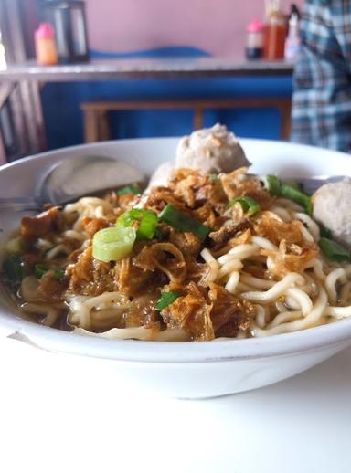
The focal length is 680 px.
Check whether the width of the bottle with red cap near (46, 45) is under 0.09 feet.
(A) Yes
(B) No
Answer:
B
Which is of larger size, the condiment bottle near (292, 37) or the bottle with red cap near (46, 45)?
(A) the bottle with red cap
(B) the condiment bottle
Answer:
B
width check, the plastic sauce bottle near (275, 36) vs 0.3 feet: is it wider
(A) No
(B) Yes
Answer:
A
